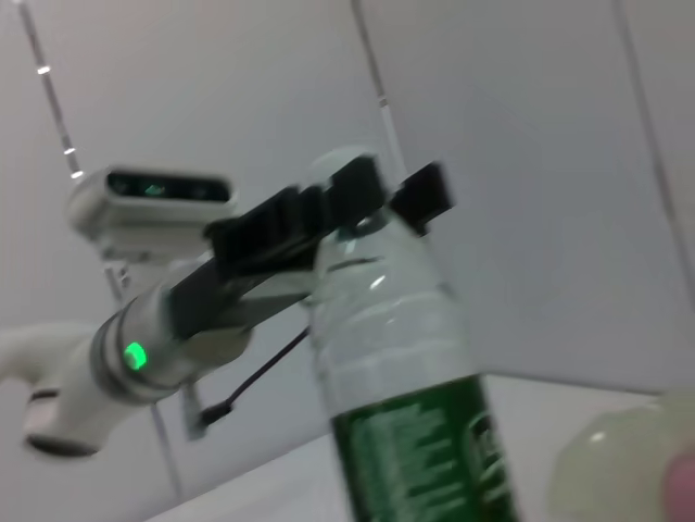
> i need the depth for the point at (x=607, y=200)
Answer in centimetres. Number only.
62.4
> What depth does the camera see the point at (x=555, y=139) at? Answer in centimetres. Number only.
66.1
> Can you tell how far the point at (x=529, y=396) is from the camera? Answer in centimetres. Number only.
73.6
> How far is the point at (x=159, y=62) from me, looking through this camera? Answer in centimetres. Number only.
79.6
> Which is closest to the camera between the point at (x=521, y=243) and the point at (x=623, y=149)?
point at (x=623, y=149)
